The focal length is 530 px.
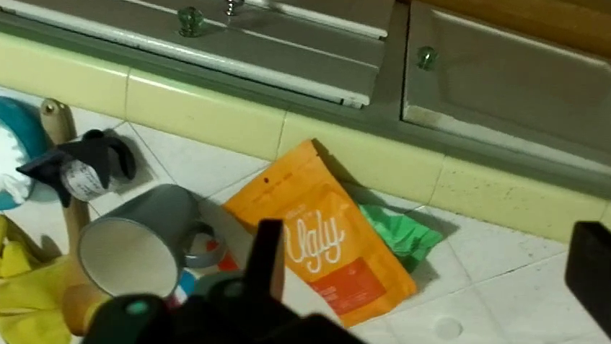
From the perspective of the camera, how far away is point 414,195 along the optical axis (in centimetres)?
51.4

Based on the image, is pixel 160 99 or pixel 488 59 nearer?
pixel 160 99

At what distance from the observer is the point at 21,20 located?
57.2cm

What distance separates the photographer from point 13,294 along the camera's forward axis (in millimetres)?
624

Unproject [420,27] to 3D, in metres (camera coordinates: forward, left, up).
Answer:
(1.059, -0.230, 0.289)

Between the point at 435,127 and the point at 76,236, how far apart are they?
1.384 ft

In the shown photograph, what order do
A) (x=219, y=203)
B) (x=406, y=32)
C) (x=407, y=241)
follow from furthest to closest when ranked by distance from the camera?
(x=406, y=32) → (x=219, y=203) → (x=407, y=241)

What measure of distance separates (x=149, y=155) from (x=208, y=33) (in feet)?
0.65

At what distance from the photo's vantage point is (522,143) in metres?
0.58

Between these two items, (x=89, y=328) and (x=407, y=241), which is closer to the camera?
(x=89, y=328)

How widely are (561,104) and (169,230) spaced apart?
58.9 centimetres

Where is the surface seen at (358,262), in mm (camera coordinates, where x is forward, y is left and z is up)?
(506, -52, -87)

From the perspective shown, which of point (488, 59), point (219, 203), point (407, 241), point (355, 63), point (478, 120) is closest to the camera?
point (407, 241)

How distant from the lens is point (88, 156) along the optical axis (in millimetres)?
498

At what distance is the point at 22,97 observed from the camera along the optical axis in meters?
0.55

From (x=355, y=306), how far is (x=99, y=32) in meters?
0.42

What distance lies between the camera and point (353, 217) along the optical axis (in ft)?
1.62

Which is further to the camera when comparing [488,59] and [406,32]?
[406,32]

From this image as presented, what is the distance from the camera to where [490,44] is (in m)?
1.07

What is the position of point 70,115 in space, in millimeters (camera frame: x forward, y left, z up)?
(549, 238, 58)

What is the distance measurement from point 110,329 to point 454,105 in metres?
0.58

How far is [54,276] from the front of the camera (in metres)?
0.62

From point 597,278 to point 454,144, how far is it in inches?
16.01
